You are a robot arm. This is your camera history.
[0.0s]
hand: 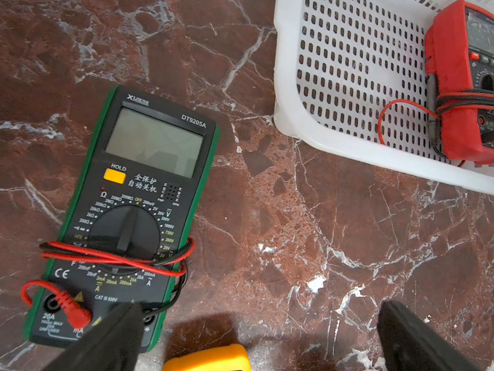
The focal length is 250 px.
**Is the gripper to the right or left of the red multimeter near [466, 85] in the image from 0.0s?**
left

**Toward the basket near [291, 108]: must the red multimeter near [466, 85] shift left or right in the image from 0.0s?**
left

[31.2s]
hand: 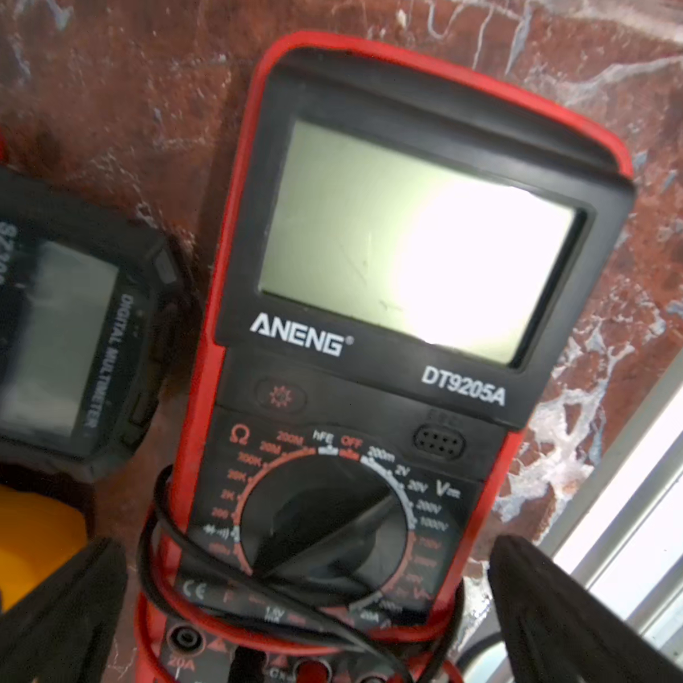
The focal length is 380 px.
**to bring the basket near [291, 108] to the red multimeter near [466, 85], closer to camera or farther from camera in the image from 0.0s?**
farther

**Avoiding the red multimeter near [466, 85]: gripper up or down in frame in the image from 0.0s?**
down

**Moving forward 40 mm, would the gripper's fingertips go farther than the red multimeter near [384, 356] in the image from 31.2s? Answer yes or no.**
yes

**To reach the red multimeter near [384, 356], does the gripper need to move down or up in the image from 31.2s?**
up

